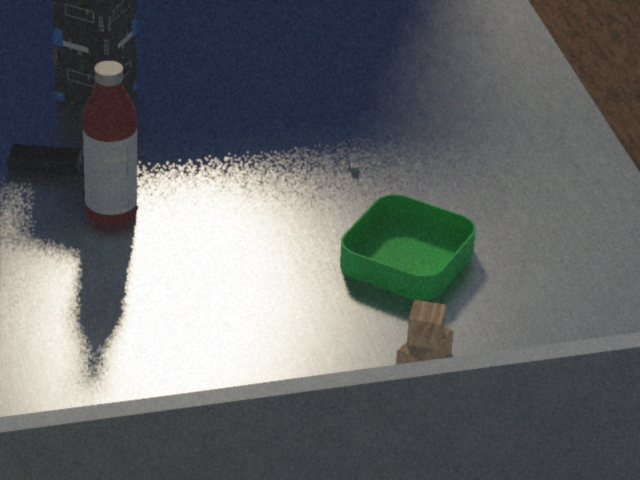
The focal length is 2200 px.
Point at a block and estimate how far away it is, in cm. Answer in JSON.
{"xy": [44, 159], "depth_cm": 250.1}
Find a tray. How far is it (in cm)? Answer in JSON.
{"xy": [407, 246], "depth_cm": 242.0}
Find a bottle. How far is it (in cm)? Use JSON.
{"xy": [110, 149], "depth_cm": 237.4}
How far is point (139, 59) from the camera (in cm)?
271.8
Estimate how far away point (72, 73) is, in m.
2.60
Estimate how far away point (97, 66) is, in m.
2.35
